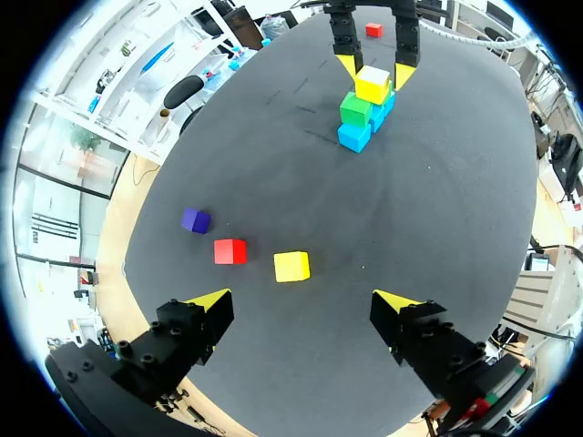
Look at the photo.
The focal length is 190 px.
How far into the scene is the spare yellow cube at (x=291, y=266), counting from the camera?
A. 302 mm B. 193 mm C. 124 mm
B.
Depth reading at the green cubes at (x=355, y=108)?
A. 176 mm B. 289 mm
A.
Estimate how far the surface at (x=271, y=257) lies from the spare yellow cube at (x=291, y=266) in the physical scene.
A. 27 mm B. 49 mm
B.
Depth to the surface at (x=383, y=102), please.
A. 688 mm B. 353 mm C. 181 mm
C.
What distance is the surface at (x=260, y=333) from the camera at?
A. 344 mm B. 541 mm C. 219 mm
C.
